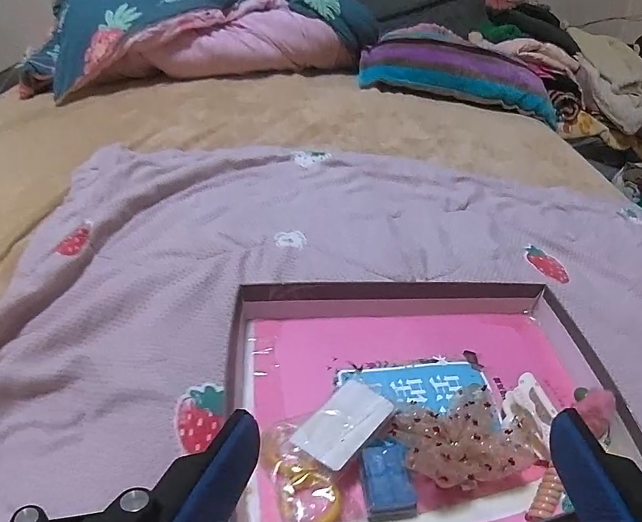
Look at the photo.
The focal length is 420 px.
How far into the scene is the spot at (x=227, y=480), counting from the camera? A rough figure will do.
90 mm

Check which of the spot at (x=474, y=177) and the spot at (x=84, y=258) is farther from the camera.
the spot at (x=474, y=177)

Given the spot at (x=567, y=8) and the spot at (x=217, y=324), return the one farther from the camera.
the spot at (x=567, y=8)

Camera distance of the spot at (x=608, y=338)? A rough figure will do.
364 mm

